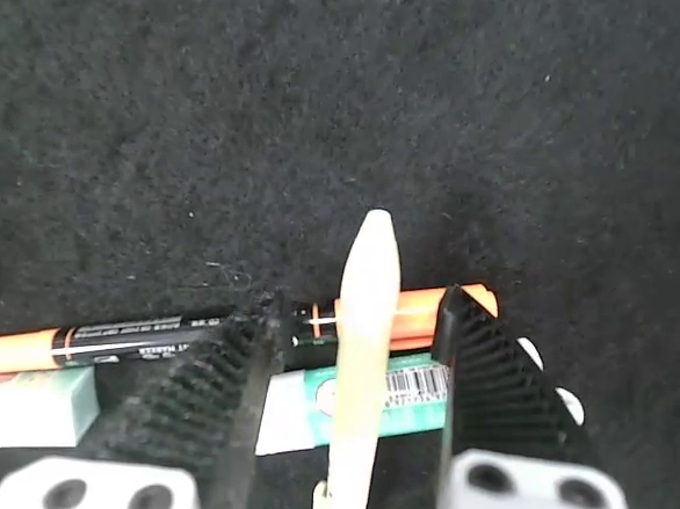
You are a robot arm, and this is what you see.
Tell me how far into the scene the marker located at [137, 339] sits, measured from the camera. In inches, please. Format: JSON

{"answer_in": 5.5}

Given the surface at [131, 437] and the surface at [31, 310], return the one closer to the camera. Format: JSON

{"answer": "surface at [131, 437]"}

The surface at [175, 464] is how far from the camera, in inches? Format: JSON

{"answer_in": 3.2}

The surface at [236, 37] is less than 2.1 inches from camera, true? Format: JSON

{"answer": false}

